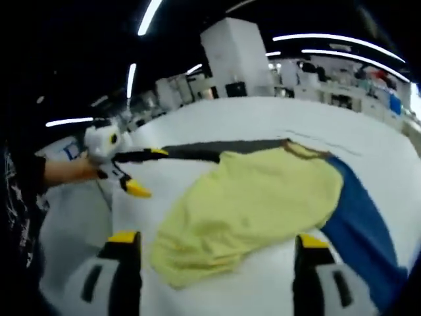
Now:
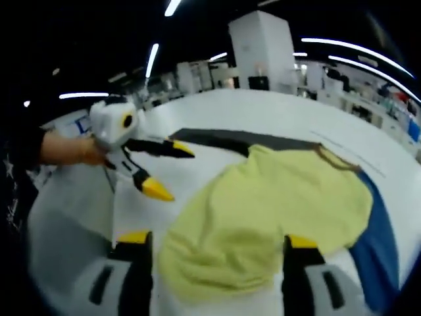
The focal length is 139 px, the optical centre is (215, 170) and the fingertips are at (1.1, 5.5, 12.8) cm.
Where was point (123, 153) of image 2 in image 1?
[114, 165]
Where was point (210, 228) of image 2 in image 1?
[187, 225]
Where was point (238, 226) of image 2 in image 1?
[208, 220]
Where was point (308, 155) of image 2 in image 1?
[276, 151]
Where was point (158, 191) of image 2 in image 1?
[142, 191]
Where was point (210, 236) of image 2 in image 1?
[187, 230]
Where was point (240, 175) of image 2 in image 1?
[211, 180]
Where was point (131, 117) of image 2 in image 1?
[116, 136]
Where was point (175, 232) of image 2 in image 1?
[161, 232]
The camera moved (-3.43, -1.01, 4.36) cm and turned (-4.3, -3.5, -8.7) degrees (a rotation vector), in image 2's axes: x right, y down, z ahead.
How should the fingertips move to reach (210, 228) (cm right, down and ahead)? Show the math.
Match in image 1: (187, 225)
Lens distortion: too large to triangulate
Estimated depth ≈ 14.9 cm
Right of the camera ≈ -0.6 cm
Down from the camera ≈ 6.6 cm
From the fingertips = (right, down, depth) − fingertips = (-0.6, 6.6, 14.9) − (1.1, 5.5, 12.8) = (-1.7, 1.1, 2.1) cm
If I closed now, would that point be between the fingertips? no
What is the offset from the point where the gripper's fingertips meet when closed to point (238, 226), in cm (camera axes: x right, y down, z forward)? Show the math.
Match in image 1: (208, 220)
Lens distortion: too large to triangulate
Estimated depth ≈ 14.2 cm
Right of the camera ≈ 2.5 cm
Down from the camera ≈ 6.1 cm
From the fingertips = (right, down, depth) − fingertips = (2.5, 6.1, 14.2) − (1.1, 5.5, 12.8) = (1.4, 0.6, 1.4) cm
If I closed now, would that point be between the fingertips? maybe
